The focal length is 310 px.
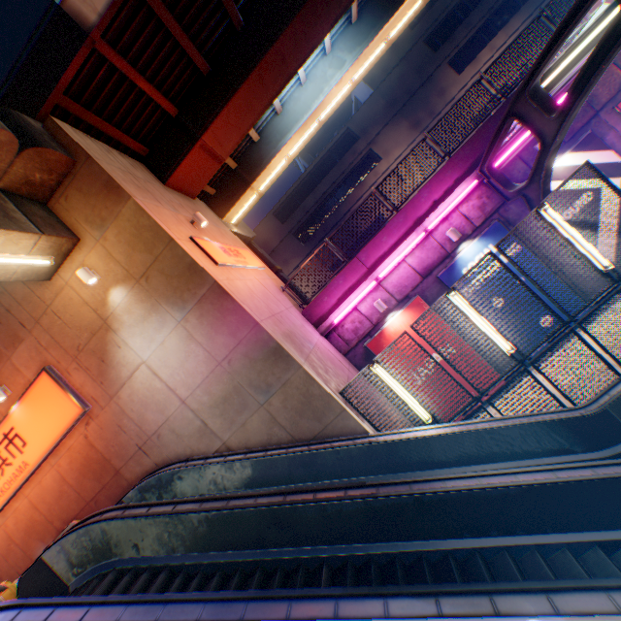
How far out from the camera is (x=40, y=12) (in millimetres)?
7699

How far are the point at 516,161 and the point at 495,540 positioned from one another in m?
10.8

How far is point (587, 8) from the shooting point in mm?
4371

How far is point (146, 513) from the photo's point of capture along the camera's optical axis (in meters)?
5.88

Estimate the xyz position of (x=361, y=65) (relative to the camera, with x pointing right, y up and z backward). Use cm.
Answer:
(257, 1234, -1564)

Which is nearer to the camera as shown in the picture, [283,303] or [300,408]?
[300,408]

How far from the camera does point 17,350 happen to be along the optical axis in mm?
8836

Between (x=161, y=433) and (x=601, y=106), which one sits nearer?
(x=161, y=433)

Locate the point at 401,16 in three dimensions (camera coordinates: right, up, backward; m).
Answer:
(4.40, 14.22, -15.05)

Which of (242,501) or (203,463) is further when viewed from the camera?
(203,463)

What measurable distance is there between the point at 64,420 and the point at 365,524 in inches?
334

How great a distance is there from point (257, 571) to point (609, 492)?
575cm

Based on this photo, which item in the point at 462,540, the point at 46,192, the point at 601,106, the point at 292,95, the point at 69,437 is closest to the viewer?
the point at 462,540

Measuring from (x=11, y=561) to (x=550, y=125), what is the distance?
18.8 meters

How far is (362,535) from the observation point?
527 centimetres

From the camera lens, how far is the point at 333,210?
32.4 meters

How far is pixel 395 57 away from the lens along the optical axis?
29062mm

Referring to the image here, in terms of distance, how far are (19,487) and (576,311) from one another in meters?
15.4

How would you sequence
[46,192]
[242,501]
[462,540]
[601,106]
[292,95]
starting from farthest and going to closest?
1. [292,95]
2. [601,106]
3. [46,192]
4. [242,501]
5. [462,540]

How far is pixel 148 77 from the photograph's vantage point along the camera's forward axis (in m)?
9.72

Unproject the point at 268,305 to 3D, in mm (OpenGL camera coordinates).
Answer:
(-1288, 163, -9477)

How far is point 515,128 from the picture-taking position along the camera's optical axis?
1016cm

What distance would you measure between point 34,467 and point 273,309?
8.22 m
